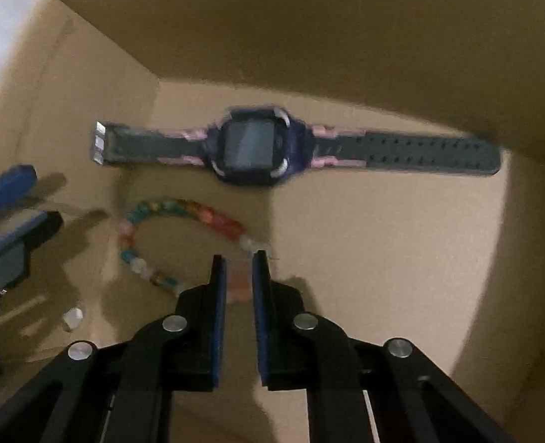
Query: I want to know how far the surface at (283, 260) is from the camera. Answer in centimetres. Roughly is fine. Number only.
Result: 15
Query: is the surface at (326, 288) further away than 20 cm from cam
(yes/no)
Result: no
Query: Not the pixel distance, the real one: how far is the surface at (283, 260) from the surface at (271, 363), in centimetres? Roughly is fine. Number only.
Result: 8
